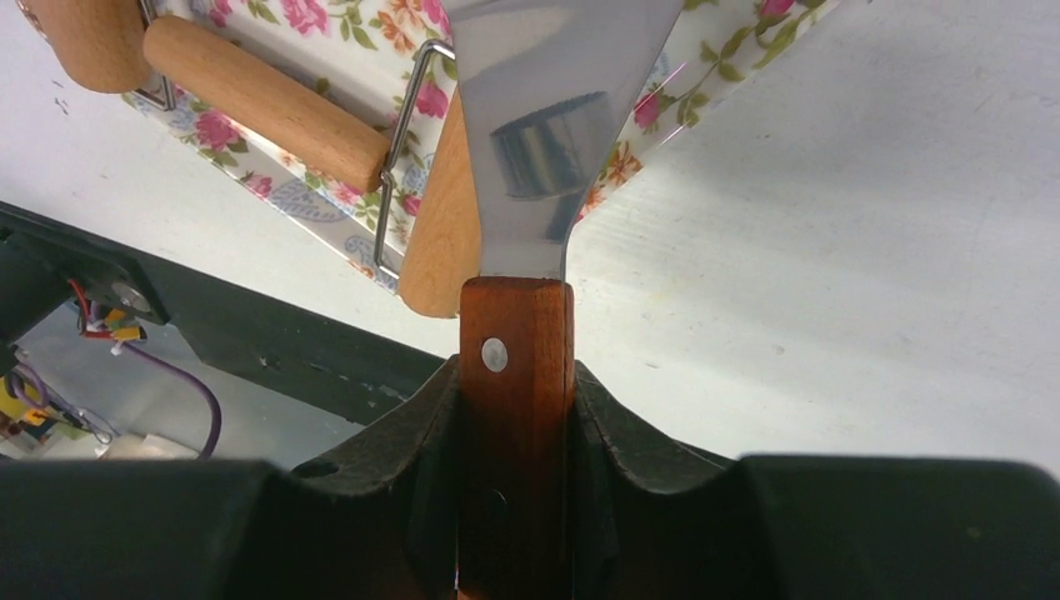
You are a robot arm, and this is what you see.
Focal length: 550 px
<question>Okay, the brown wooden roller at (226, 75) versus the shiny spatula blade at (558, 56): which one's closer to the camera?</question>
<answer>The shiny spatula blade.</answer>
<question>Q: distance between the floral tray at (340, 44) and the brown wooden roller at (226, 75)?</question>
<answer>Roughly 4.2cm.</answer>
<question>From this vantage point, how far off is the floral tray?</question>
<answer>Roughly 18.3cm.</answer>
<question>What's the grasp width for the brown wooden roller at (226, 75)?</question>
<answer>Roughly 2.2cm.</answer>
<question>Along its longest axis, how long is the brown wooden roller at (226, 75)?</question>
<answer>Roughly 9.0cm.</answer>
